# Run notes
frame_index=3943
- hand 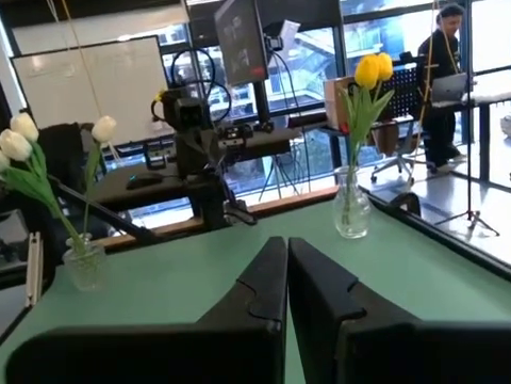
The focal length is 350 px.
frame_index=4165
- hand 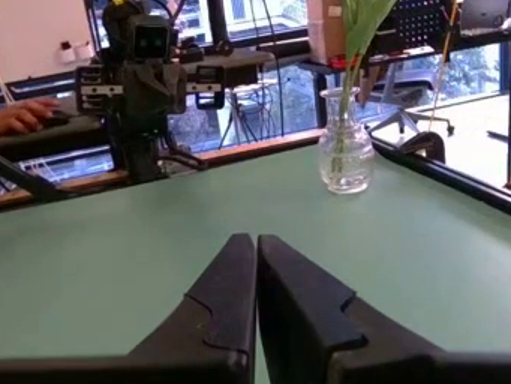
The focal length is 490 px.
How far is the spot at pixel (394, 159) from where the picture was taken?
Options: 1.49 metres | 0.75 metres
0.75 metres
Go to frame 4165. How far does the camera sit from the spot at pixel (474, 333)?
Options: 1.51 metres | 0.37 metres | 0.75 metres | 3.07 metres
0.37 metres
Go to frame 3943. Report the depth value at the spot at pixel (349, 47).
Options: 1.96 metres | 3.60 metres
3.60 metres
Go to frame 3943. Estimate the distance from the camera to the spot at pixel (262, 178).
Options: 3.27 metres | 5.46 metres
3.27 metres
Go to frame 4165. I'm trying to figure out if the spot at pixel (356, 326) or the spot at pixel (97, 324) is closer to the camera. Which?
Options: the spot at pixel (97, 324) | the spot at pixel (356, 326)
the spot at pixel (356, 326)
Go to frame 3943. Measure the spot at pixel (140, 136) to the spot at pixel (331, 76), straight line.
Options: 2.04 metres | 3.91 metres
2.04 metres
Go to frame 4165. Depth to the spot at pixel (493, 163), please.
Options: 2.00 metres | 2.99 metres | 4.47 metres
2.99 metres
